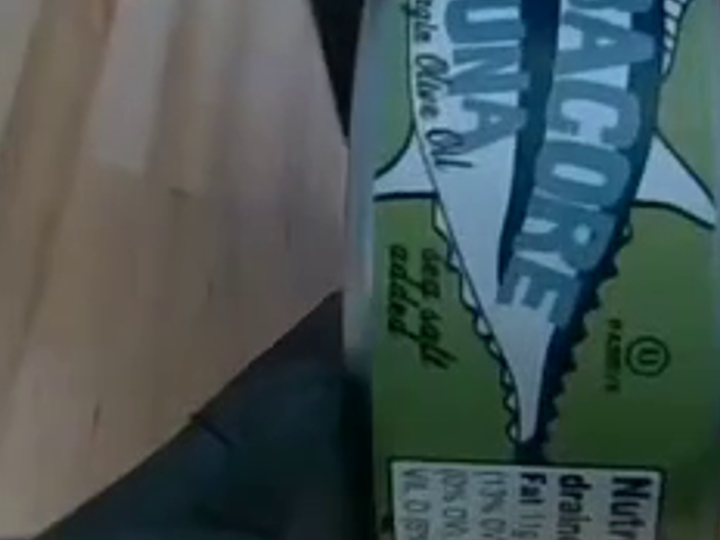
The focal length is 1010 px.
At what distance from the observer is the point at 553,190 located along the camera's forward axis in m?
0.08

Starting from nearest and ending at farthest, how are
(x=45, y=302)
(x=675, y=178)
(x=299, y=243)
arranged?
(x=675, y=178)
(x=45, y=302)
(x=299, y=243)

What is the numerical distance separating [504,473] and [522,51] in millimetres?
34

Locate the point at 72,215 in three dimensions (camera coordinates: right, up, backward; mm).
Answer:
(-40, 8, -144)

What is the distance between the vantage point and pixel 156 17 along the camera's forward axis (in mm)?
164

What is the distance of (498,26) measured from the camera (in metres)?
0.08

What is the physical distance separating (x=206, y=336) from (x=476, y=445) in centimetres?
7.2

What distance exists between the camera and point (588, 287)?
0.08 meters

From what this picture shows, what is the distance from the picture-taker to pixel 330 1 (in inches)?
4.09

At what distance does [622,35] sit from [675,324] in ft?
0.08

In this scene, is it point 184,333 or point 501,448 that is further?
point 184,333

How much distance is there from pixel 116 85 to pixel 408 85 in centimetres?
8.5

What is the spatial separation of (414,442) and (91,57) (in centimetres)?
9.8

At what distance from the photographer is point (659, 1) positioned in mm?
81

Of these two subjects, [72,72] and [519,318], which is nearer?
[519,318]

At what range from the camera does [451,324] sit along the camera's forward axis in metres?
0.08

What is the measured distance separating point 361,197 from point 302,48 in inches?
3.88

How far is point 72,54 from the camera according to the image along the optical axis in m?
0.15

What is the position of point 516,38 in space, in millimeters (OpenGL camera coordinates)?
(13, 19, -82)

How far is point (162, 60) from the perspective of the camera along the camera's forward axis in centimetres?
16.1

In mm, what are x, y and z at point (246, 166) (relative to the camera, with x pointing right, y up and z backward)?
(-17, 17, -159)

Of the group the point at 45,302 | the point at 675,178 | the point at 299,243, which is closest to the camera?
the point at 675,178
